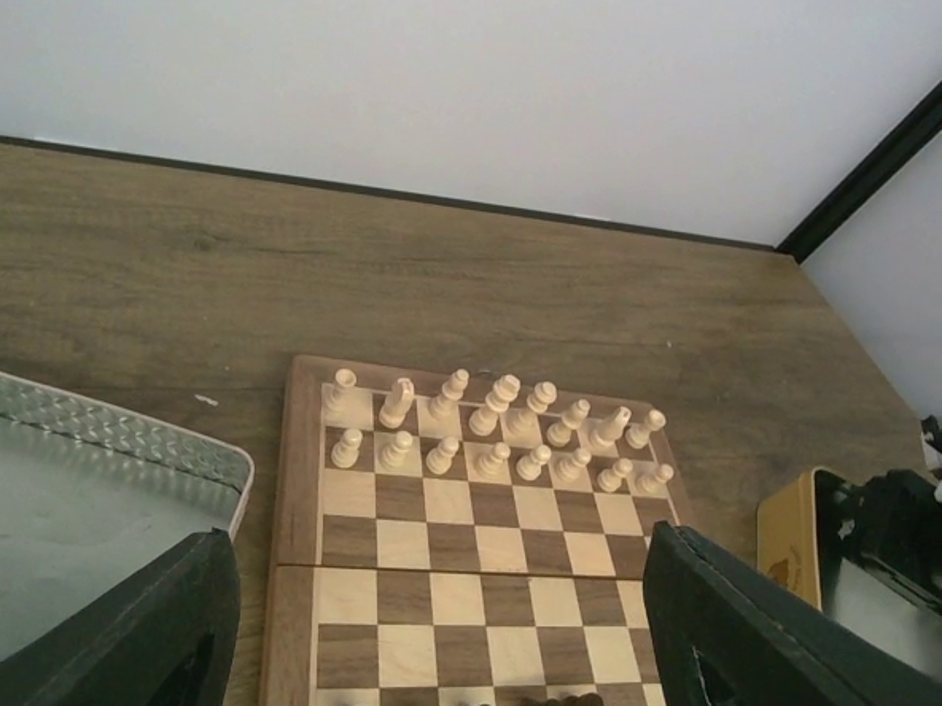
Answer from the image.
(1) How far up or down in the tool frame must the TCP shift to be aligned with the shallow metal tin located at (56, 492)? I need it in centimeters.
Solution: down 14.4
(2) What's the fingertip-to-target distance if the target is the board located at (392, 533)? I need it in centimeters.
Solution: 27.4
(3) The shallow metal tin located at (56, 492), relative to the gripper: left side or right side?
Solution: left
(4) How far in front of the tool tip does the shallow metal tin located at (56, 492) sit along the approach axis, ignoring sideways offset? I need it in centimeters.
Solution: 19.6
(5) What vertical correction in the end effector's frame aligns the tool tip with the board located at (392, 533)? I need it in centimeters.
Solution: down 17.9
